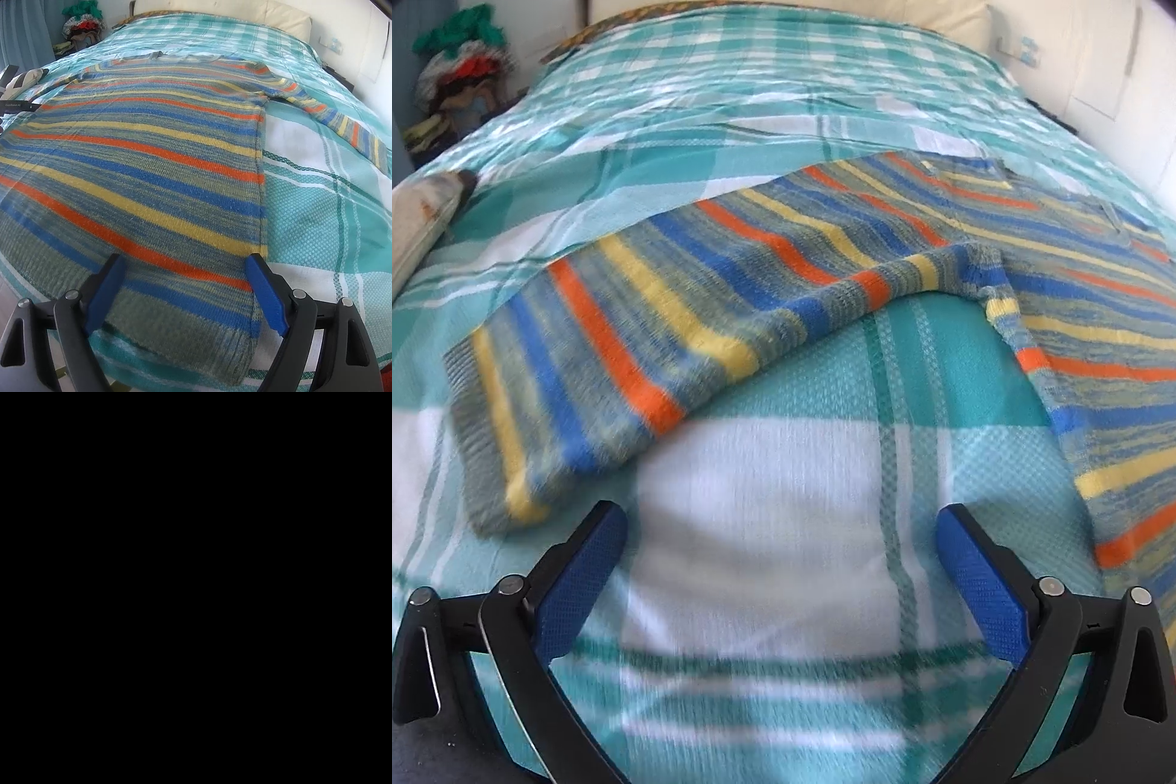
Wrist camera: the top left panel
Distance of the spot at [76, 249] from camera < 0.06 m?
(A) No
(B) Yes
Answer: A
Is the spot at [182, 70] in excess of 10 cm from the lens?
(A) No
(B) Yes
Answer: B
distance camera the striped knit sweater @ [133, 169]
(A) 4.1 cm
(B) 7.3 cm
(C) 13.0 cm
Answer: C
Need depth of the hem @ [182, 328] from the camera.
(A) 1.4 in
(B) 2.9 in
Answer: B
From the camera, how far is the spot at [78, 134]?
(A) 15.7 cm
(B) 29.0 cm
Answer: A
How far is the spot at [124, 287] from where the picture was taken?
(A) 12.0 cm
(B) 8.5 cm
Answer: B
